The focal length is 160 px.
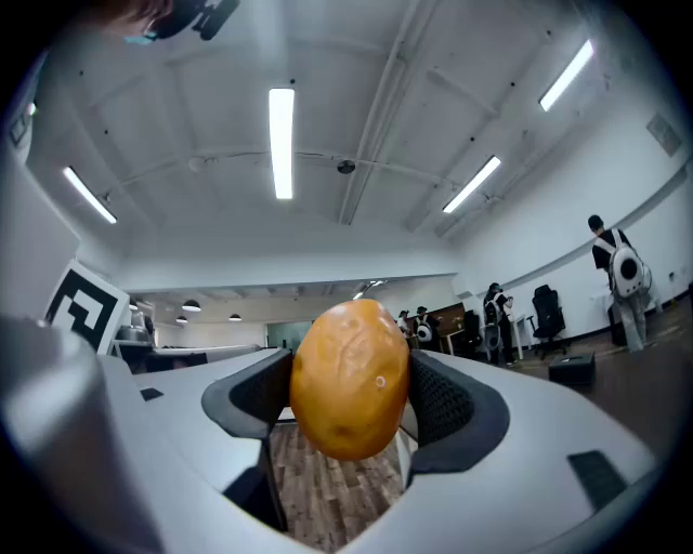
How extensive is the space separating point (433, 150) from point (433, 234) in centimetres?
230.7

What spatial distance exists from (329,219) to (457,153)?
268.2cm

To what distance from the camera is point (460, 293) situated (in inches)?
144.08

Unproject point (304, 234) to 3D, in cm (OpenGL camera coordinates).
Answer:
(-83.4, 74.1, -312.5)

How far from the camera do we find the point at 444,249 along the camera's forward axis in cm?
385.2

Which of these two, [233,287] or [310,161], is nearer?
[310,161]

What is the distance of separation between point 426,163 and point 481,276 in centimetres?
279.3

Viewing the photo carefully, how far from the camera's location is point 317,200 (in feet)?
9.63

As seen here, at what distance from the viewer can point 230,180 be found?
213.5cm

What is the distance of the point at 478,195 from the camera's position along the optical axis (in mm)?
2704

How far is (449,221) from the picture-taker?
3.53m

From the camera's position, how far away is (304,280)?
112.19 inches

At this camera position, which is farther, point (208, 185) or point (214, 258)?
point (214, 258)

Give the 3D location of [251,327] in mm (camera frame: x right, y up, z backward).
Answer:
(-3947, -2300, -6040)

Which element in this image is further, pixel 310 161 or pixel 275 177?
pixel 310 161

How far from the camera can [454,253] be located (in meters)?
3.89

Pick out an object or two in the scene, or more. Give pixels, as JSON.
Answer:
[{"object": "food", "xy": [349, 379]}]

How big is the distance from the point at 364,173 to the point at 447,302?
4010 mm
